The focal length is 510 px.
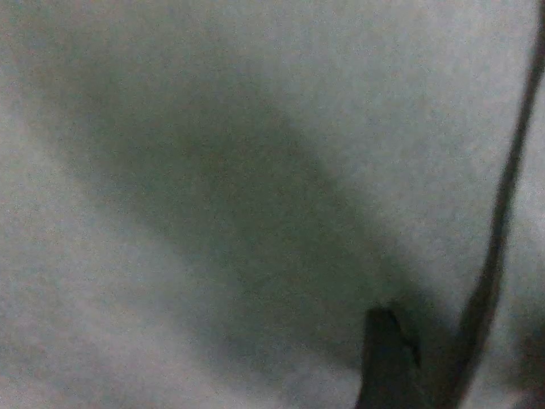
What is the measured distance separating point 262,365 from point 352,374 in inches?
0.83

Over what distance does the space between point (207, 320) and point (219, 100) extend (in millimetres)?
48

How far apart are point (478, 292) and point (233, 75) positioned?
70 mm

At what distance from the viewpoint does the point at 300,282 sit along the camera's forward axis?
111 mm

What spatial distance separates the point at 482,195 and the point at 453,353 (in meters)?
0.038

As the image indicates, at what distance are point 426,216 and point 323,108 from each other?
31 mm

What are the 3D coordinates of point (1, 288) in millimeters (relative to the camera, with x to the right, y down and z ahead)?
(-56, 17, 108)

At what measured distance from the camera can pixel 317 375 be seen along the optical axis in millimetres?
119

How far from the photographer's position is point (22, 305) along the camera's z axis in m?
0.110

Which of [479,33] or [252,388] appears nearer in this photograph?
[479,33]

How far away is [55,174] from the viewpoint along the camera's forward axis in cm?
10.0

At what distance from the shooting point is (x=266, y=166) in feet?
0.332

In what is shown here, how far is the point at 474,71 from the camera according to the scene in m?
0.093

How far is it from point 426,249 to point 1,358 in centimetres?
9.4

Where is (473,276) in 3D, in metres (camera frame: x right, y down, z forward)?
(0.044, 0.016, 0.110)

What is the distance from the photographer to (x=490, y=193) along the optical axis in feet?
0.342

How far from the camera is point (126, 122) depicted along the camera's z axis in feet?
0.319

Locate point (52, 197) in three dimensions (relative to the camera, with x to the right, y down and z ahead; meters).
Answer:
(-0.043, -0.001, 0.102)

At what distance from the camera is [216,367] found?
0.385 ft
